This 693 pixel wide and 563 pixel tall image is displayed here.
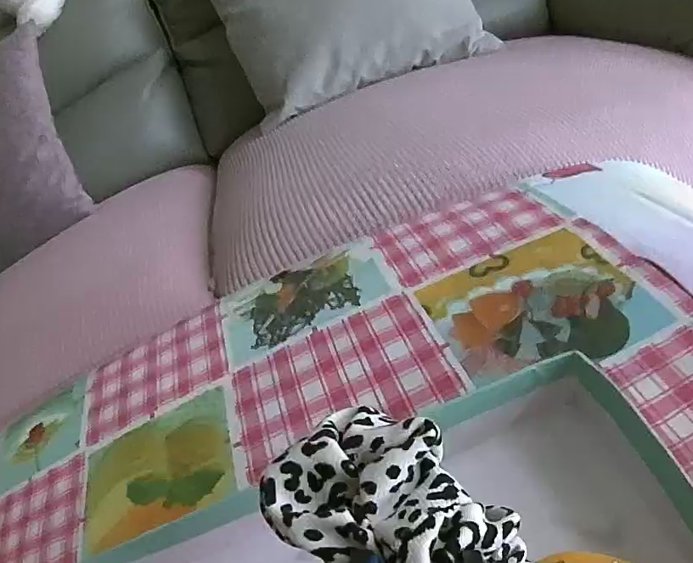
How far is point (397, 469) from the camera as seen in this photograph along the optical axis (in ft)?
0.404

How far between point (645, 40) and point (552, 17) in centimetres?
25.6

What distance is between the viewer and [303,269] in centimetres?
39.7

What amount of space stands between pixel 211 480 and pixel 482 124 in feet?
1.464

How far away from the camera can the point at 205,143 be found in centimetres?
93.4

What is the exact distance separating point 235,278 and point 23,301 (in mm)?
369

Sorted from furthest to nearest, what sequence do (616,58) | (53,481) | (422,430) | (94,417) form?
(616,58), (94,417), (53,481), (422,430)

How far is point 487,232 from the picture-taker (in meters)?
0.357

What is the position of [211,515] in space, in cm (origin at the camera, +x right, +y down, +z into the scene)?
(-6.3, 10.1, 21.1)

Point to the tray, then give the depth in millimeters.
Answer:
[655,448], 160 millimeters

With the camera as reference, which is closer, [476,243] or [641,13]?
[476,243]

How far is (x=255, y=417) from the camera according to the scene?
11.41 inches

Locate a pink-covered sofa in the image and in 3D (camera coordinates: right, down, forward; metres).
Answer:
[485,126], at (0.140, -0.173, 0.532)

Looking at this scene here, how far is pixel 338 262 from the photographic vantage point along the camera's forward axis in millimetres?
385

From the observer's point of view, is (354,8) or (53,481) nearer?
(53,481)

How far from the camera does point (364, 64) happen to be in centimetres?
76.0

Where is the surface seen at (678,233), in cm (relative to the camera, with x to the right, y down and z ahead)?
(21.2, -4.4, 29.4)

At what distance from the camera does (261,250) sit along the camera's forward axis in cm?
48.2

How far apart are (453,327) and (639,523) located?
0.154 meters

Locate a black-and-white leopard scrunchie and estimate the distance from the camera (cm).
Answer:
(383, 484), 12.0 cm
